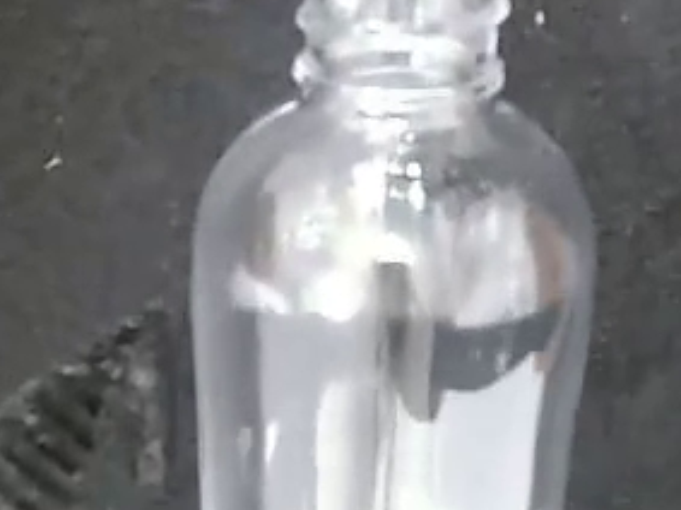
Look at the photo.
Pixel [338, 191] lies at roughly 128 mm from the camera.
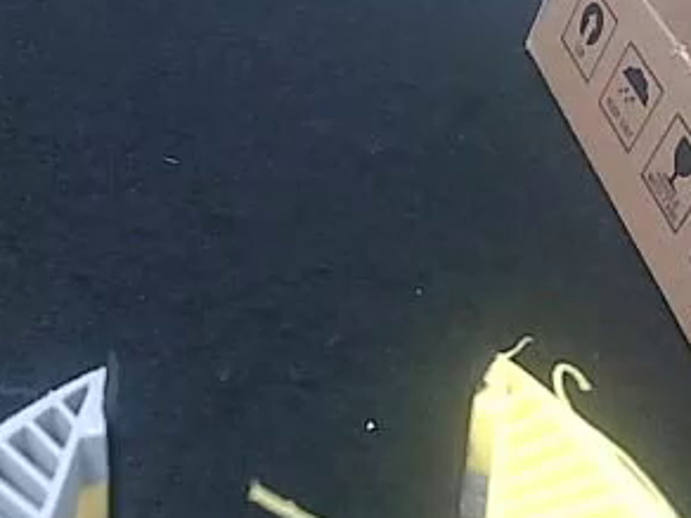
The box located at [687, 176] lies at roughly 284 mm from the camera.
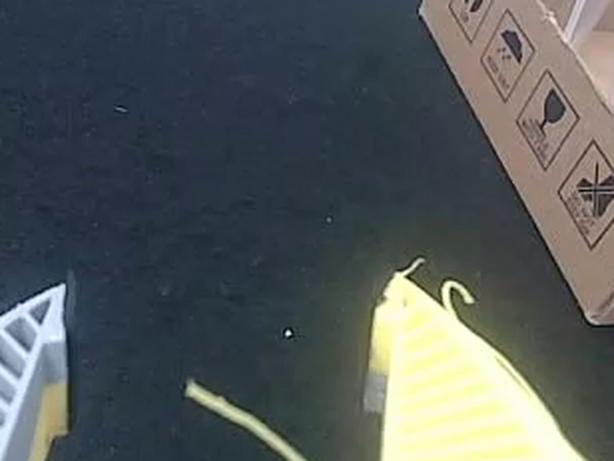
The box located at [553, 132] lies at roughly 288 mm from the camera.
